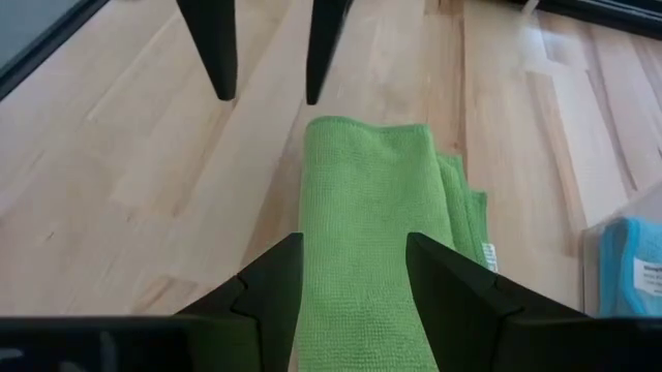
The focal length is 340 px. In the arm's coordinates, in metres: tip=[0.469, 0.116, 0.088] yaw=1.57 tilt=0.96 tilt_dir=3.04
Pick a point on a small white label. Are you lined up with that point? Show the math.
Small white label: at (647, 269)
Spot straight below the gripper: (329, 305)
Offset right in the picture ≈ 0.195 m
Offset up in the picture ≈ 0.026 m
Picture right, in the arm's axes = (cos(yaw), sin(yaw)) = (cos(1.57), sin(1.57)) = (0.001, 1.000)
Picture up, in the arm's axes = (-sin(yaw), cos(yaw)) = (-1.000, 0.001)
Move = offset right · picture right + offset up · picture up = 0.195 · (0.001, 1.000) + 0.026 · (-1.000, 0.001) = (-0.026, 0.195) m
Target = tip + move = (0.469, 0.116) + (-0.026, 0.195) = (0.443, 0.311) m
Distance to move = √((-0.026)² + 0.195²) = 0.197 m
Lined up (within 0.02 m)? 0.197 ≥ 0.02, so no
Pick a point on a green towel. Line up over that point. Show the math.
Green towel: at (385, 189)
Spot straight below the gripper: (329, 305)
Offset right in the picture ≈ 0.035 m
Offset up in the picture ≈ 0.071 m
Picture right, in the arm's axes = (cos(yaw), sin(yaw)) = (cos(1.57), sin(1.57)) = (0.001, 1.000)
Picture up, in the arm's axes = (-sin(yaw), cos(yaw)) = (-1.000, 0.001)
Move = offset right · picture right + offset up · picture up = 0.035 · (0.001, 1.000) + 0.071 · (-1.000, 0.001) = (-0.071, 0.035) m
Target = tip + move = (0.469, 0.116) + (-0.071, 0.035) = (0.398, 0.151) m
Distance to move = √((-0.071)² + 0.035²) = 0.079 m
Lined up before moving (within 0.02 m)? 0.079 ≥ 0.02, so no
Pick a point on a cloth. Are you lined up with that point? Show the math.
Cloth: at (631, 241)
Spot straight below the gripper: (329, 305)
Offset right in the picture ≈ 0.197 m
Offset up in the picture ≈ 0.045 m
Picture right, in the arm's axes = (cos(yaw), sin(yaw)) = (cos(1.57), sin(1.57)) = (0.001, 1.000)
Picture up, in the arm's axes = (-sin(yaw), cos(yaw)) = (-1.000, 0.001)
Move = offset right · picture right + offset up · picture up = 0.197 · (0.001, 1.000) + 0.045 · (-1.000, 0.001) = (-0.045, 0.197) m
Target = tip + move = (0.469, 0.116) + (-0.045, 0.197) = (0.424, 0.313) m
Distance to move = √((-0.045)² + 0.197²) = 0.202 m
Lined up (within 0.02 m)? 0.202 ≥ 0.02, so no
